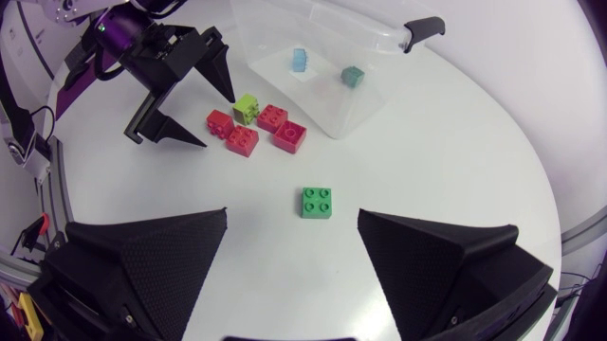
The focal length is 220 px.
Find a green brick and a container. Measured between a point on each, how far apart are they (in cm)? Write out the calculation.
Green brick: pixel (317, 205), depth ~ 23.0 cm
Container: pixel (351, 33), depth ~ 13.8 cm
Difference in the image plane ~ 14.5 cm
Depth difference = 23.0 - 13.8 = 9.2 cm
Total distance = sqrt(difference in the image plane**2 + depth difference**2) = sqrt(14.5**2 + 9.2**2) = 17.2 cm
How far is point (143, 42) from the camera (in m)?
0.143
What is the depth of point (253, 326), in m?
0.177
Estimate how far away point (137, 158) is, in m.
0.271
